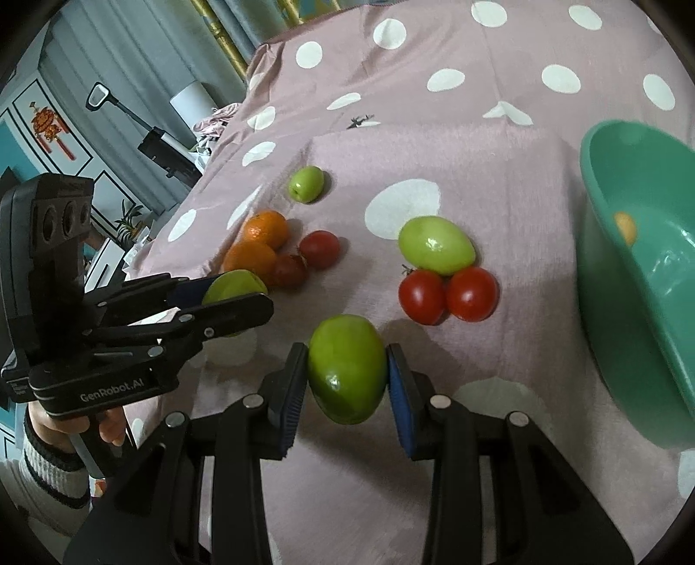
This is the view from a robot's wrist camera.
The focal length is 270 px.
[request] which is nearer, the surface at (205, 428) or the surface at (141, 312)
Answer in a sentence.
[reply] It's the surface at (205, 428).
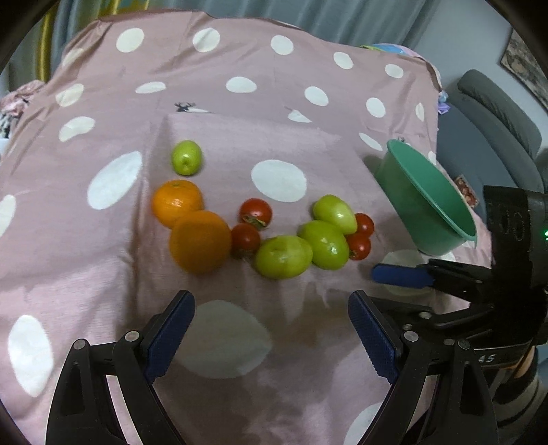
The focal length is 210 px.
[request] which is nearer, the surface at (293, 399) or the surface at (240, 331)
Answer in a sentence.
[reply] It's the surface at (293, 399).
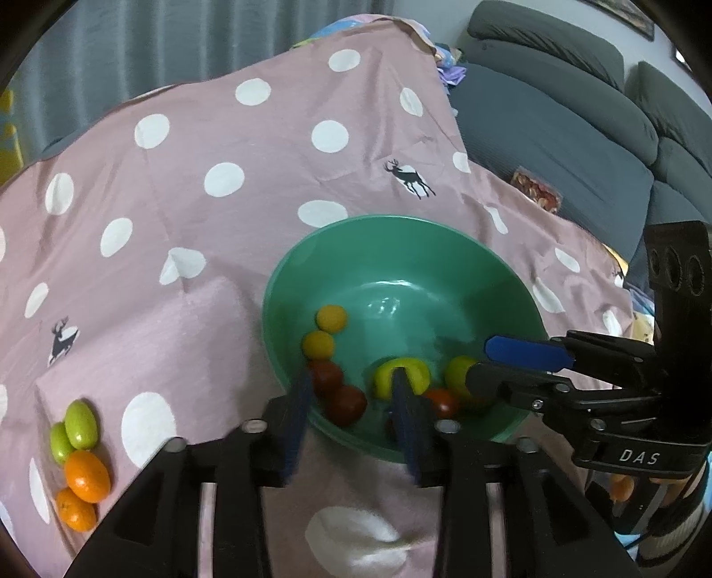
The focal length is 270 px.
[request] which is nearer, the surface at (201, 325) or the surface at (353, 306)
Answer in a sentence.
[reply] It's the surface at (201, 325).
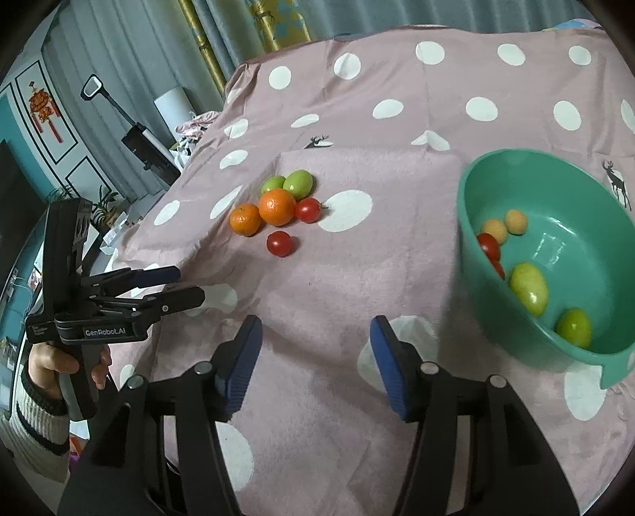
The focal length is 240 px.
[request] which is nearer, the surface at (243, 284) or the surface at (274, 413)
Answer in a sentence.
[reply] It's the surface at (274, 413).
